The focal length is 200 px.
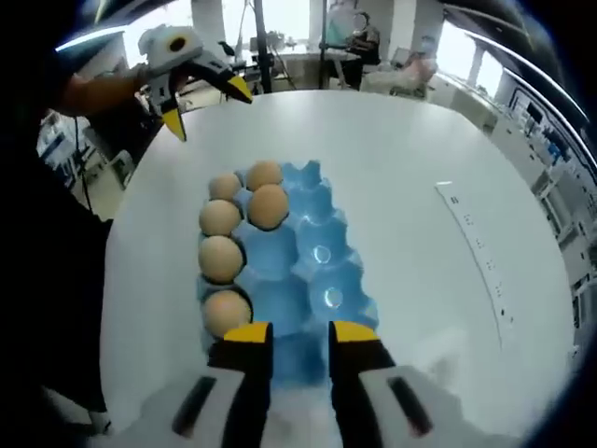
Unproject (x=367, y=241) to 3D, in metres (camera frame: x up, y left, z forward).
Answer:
(-0.012, -0.075, 0.209)

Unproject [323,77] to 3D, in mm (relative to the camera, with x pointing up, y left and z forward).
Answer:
(1410, -207, 1396)

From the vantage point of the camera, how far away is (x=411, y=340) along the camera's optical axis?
147 mm

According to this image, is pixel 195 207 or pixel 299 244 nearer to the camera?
pixel 299 244

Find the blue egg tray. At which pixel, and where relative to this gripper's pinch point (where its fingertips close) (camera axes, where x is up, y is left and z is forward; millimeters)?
(312,245), offset (42, 0, 53)

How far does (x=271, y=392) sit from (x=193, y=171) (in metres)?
0.318

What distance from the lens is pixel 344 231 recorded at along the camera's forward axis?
18.2 cm

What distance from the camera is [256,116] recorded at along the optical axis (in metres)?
0.383

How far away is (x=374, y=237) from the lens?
212 mm

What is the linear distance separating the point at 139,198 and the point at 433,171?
52.5cm

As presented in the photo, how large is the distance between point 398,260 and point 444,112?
756 mm

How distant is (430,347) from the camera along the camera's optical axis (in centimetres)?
14.0

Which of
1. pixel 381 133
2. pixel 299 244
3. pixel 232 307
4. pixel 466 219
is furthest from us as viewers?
pixel 381 133

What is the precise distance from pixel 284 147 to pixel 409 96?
2182 millimetres

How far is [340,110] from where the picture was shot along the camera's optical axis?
39.9 cm

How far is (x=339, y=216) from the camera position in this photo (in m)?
0.186

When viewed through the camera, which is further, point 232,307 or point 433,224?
point 433,224

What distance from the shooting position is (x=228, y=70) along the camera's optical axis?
18.7cm
